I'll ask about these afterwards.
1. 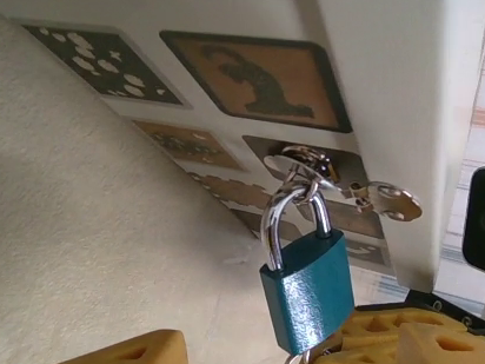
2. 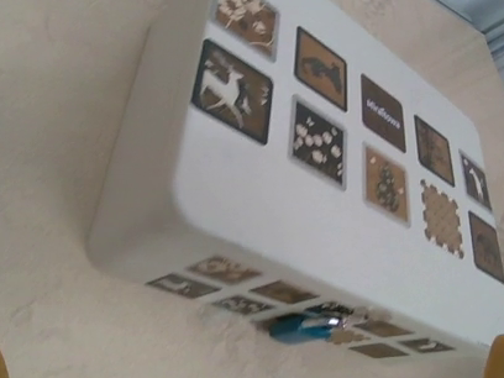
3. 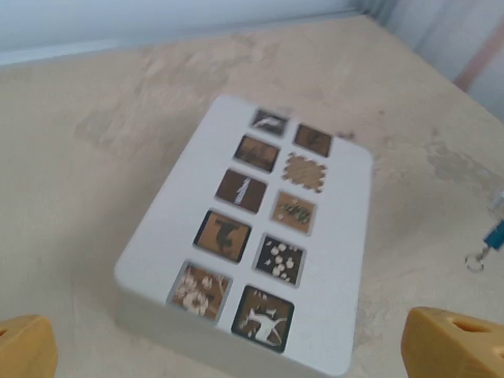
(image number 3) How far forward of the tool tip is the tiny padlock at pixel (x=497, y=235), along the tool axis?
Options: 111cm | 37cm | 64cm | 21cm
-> 21cm
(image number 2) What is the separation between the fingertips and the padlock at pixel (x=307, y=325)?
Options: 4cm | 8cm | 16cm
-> 16cm
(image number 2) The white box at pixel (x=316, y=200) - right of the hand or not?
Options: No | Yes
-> Yes
